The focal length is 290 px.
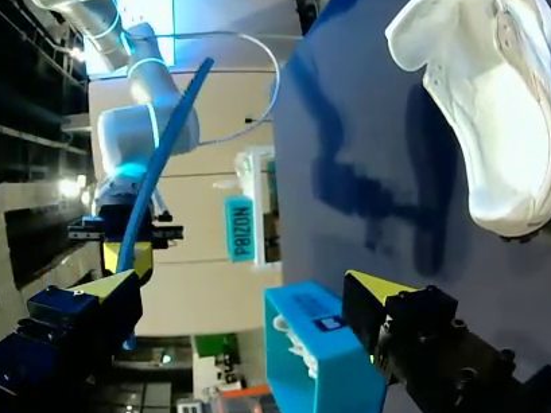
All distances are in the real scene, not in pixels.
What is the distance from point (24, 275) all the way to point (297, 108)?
5.833 meters

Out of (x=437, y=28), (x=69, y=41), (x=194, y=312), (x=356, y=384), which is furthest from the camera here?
(x=69, y=41)

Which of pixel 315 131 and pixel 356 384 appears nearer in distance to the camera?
pixel 356 384

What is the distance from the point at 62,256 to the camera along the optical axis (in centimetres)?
490.0

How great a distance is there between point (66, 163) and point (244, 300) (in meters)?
5.243

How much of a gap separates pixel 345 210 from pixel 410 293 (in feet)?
1.619

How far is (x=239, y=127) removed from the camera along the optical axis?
2138mm

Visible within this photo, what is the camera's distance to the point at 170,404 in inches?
196.13

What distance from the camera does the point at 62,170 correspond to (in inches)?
192.56

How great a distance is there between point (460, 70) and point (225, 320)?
9.105ft

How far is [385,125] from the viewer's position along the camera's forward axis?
408 millimetres

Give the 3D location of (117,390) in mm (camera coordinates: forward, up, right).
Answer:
(4798, -4429, -3365)

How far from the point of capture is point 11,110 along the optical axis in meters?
3.103

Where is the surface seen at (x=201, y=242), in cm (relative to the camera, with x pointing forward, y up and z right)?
(235.2, -31.8, -62.0)

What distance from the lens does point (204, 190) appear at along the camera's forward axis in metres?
2.247

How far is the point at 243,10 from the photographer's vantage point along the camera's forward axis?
1.995 meters

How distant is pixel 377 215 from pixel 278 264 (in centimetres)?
147.9

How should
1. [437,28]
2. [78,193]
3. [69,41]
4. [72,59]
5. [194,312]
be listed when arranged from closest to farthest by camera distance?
[437,28], [194,312], [69,41], [72,59], [78,193]

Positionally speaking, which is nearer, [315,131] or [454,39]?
[454,39]

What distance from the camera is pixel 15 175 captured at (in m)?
3.476

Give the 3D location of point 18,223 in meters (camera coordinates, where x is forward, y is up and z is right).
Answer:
(3.618, -0.527, -4.616)

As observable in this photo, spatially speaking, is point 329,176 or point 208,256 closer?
point 329,176

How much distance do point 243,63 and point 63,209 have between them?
18.023 ft
